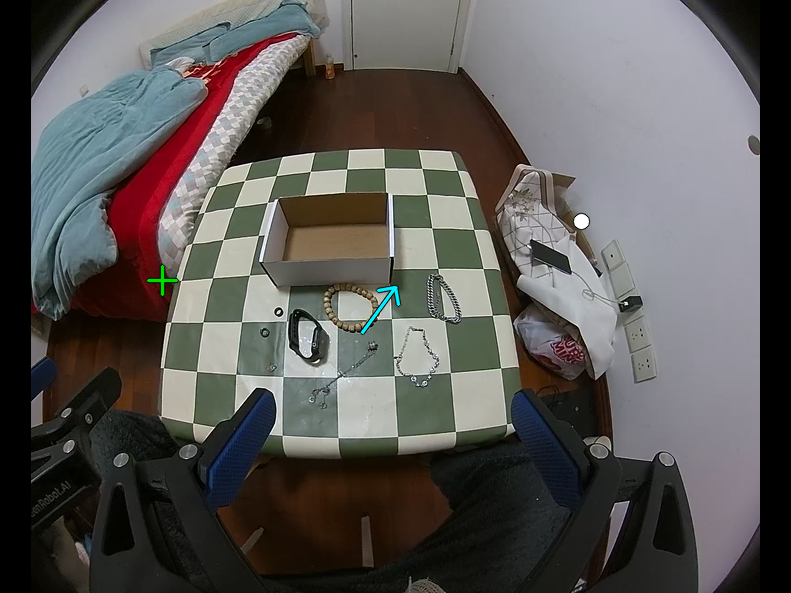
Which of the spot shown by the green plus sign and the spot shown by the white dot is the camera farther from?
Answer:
The spot shown by the white dot
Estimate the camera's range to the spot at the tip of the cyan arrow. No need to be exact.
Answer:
About 41 centimetres
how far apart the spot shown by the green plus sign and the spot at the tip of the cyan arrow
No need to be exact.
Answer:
About 53 centimetres
